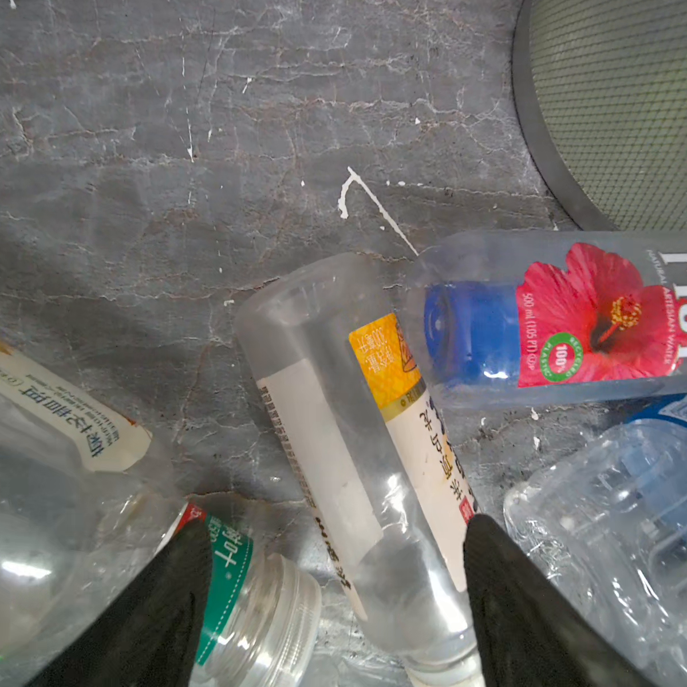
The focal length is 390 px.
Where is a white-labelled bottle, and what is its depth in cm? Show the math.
Pixel: (357, 423)
Edge pixels: (314, 509), (452, 450)
Apparent size = √((452 − 314)² + (509 − 450)²) = 150 px
Real size ≈ 5.2 cm
Depth = focal length × real size ÷ apparent size = 390 × 5.2 ÷ 150 = 13.5 cm
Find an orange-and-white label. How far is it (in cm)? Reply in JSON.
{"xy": [414, 423], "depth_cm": 12.9}
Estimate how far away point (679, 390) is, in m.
0.155
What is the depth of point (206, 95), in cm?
18.5
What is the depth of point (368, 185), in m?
0.193
